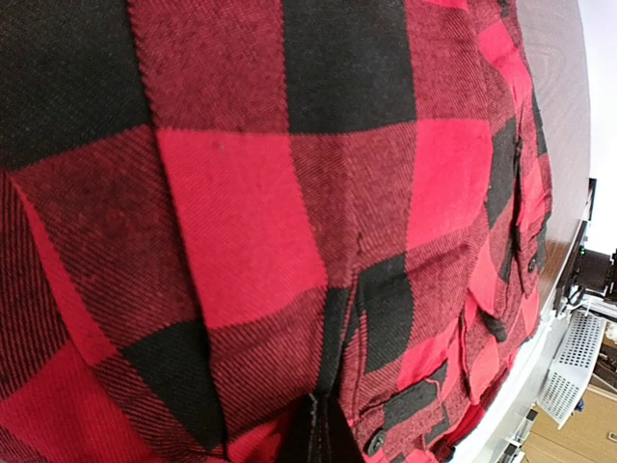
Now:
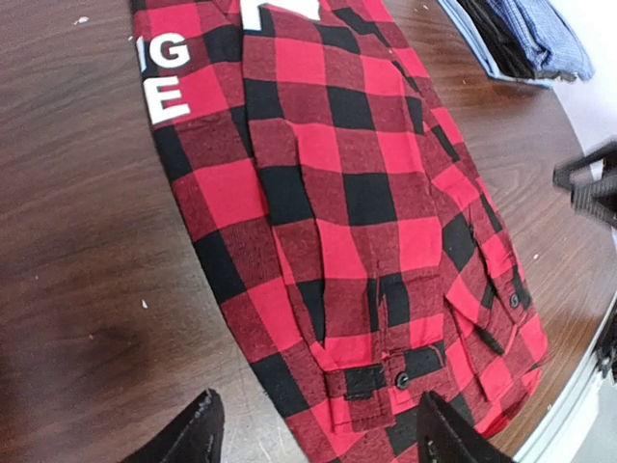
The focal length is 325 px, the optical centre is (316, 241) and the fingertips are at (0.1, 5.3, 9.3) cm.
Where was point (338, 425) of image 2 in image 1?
out of view
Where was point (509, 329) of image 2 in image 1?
[518, 306]
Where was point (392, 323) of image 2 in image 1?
[373, 367]
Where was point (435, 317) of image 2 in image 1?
[447, 331]
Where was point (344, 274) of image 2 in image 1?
[267, 301]
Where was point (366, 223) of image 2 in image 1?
[343, 127]
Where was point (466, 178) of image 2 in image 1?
[517, 52]
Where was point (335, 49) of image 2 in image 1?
out of view
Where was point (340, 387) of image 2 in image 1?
out of view
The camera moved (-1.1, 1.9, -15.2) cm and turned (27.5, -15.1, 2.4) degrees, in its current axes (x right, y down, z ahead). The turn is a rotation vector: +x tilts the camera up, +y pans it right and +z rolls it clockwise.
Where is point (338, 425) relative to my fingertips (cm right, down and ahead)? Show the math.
In image 1: out of view, so can't triangulate
Depth by eye ~ 17.4 cm
Right of the camera ~ 1.3 cm
Down from the camera ~ 11.1 cm
From the fingertips = (right, down, depth) - fingertips = (1.3, 11.1, 17.4) - (0.1, 5.3, 9.3) = (1.2, 5.8, 8.1) cm
Would closing now pinch that exact spot? no
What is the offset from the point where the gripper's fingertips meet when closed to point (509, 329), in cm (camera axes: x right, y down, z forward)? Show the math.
In image 1: (518, 306)
Lens distortion: large, but it has little effect on this depth
With the camera's turn undone = (518, 306) rotated by (-27.5, 15.1, -2.4) degrees = (771, 541)
Shift in x = 771 - 509 = 262 px
Pixels from centre = 771 - 316 = 455 px
Depth = (focal length * move right - pixels from centre * move ahead) / shift = (325 * (-1.1) - 455 * (-15.2)) / 262 = (-357.5 - (-6916)) / 262 = 6558.5 / 262 = 25.0 cm
Right of the camera ~ 17.4 cm
Down from the camera ~ 7.9 cm
From the fingertips = (right, down, depth) - fingertips = (17.4, 7.9, 25.0) - (0.1, 5.3, 9.3) = (17.3, 2.6, 15.7) cm
Would closing now pinch that exact spot? no
